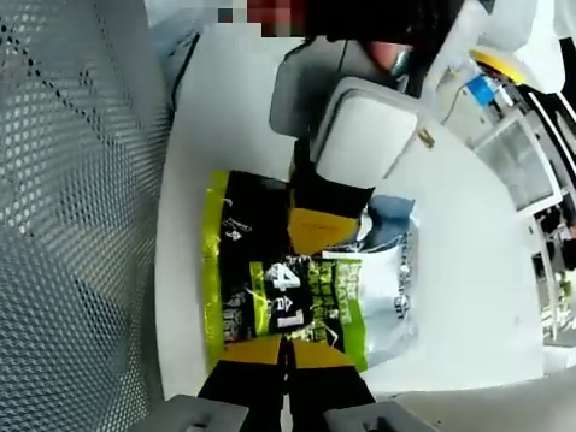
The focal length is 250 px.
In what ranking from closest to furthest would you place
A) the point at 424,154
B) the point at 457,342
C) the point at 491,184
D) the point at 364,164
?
the point at 364,164 < the point at 457,342 < the point at 424,154 < the point at 491,184

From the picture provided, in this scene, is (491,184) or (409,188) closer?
(409,188)

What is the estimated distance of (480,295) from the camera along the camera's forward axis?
0.839 feet

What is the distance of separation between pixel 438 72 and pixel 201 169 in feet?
0.414

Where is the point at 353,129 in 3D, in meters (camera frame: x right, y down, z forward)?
(0.017, -0.022, 0.061)

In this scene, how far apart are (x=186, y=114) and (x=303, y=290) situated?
13.3cm

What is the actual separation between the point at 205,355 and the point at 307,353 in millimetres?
48

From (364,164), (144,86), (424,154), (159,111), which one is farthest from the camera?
(424,154)

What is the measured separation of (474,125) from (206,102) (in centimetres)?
268.4

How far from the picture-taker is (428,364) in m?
0.162

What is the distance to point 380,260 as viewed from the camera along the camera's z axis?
0.551 ft

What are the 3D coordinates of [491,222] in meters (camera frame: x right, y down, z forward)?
(0.418, 0.010, 0.402)

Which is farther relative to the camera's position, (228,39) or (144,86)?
(228,39)

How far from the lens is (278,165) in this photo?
16.9 centimetres

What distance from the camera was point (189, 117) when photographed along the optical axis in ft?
0.492

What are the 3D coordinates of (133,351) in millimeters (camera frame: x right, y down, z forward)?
(-71, 62, 89)

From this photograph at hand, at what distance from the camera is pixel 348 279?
15.3cm

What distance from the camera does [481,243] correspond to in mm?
318

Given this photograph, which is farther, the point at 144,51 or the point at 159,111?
the point at 159,111

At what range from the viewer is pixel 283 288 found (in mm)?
130

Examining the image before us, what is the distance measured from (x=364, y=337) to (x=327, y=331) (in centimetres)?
2.9

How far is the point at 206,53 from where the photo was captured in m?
0.187

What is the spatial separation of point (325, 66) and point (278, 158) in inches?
4.25
